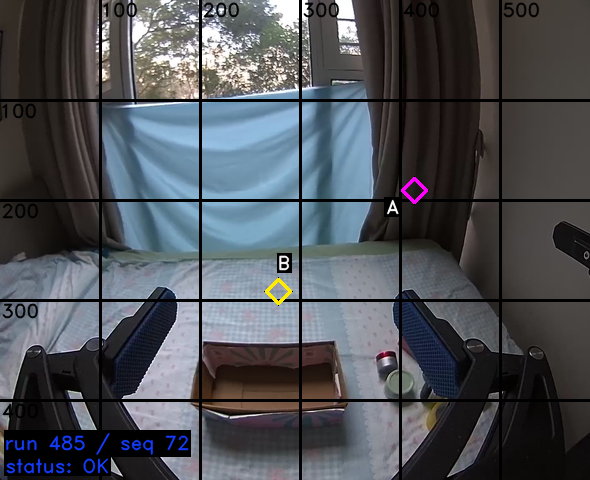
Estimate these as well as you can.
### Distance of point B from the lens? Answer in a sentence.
Point B sits 84.4 cm from the camera.

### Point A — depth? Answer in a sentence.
Relative to the camera, point A sits at a depth of 93.3 cm.

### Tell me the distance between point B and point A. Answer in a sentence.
From point B to point A it is 64.6 cm.

